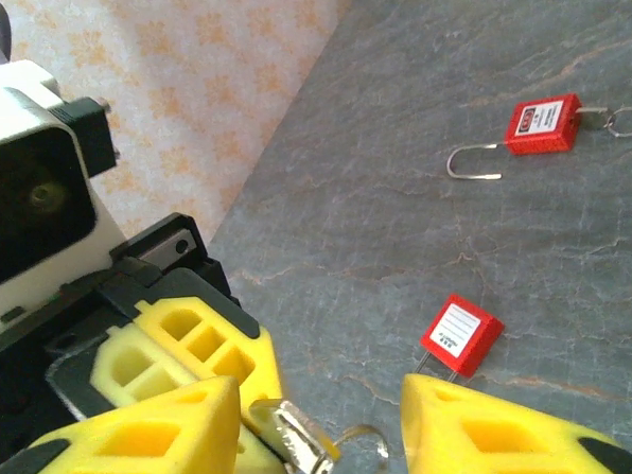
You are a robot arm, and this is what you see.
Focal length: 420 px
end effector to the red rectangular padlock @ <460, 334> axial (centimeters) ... 15.8
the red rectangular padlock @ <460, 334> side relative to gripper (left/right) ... right
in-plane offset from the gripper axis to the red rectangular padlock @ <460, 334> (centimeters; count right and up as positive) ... 9.7, -11.1
